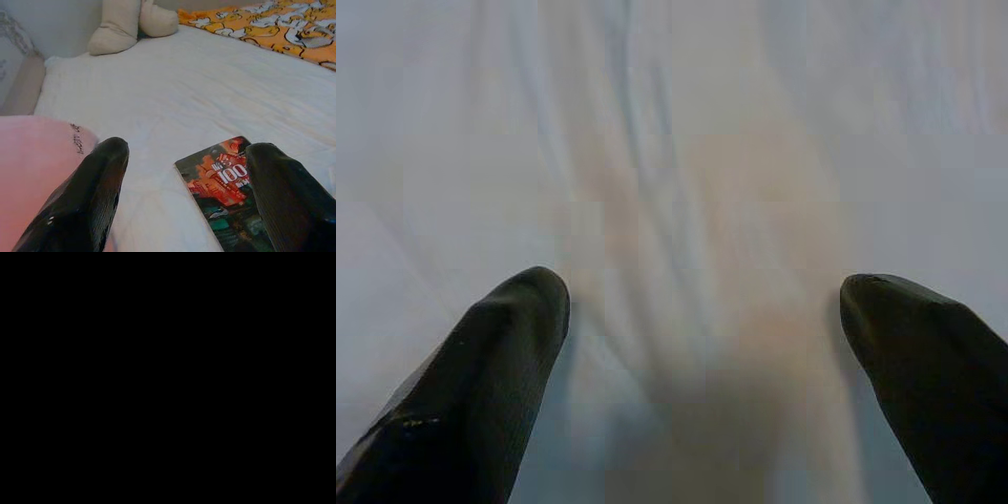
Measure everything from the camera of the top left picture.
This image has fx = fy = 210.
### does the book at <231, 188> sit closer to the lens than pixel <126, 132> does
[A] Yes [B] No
[A]

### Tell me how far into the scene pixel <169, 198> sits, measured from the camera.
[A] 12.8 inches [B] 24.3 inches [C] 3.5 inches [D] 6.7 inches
[A]

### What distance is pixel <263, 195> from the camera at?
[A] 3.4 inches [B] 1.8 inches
[A]

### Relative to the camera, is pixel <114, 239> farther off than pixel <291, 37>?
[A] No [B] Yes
[A]

